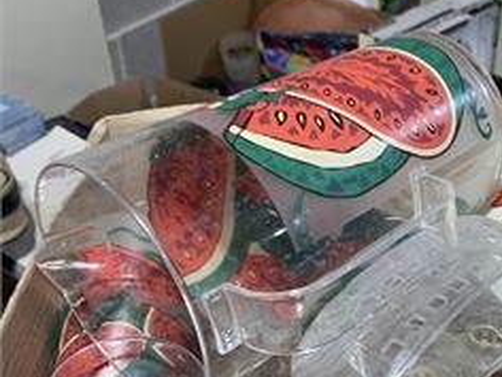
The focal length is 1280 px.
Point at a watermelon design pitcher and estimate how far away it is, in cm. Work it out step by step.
Location: (275, 197)
Opposite edges: (54, 282), (500, 103)
Apparent size = √((500 − 54)² + (282 − 103)²) = 481 px
Physical size ≈ 24.0 cm
Depth = focal length × physical size / apparent size = 1280 × 24.0 / 481 = 63.9 cm
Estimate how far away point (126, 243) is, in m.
0.65
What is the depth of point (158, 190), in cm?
63.3
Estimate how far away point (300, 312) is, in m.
0.62
